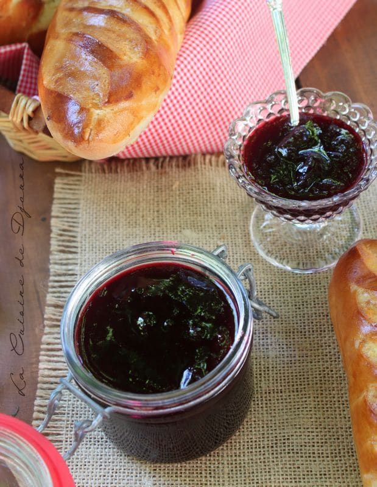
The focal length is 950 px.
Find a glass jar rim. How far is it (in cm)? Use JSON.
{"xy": [139, 260], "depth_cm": 49.0}
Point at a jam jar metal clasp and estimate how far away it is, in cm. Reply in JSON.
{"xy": [252, 285], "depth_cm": 48.9}
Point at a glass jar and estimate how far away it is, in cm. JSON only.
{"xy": [178, 408], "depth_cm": 43.6}
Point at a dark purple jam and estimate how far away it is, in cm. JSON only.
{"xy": [155, 329], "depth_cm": 45.8}
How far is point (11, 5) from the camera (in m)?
0.602
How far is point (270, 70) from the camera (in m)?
0.649
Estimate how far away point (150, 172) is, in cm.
63.5
